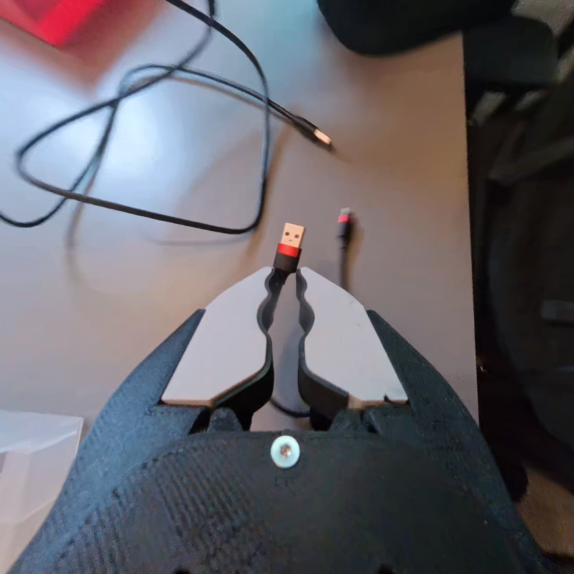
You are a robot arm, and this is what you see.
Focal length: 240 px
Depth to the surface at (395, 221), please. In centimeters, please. about 19 centimeters
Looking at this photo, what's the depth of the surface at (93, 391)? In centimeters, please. about 18 centimeters
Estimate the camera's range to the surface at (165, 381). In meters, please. about 0.07 meters
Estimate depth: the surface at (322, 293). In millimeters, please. about 105 millimeters
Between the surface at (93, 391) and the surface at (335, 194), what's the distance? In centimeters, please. about 24 centimeters
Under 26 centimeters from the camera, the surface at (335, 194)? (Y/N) Y
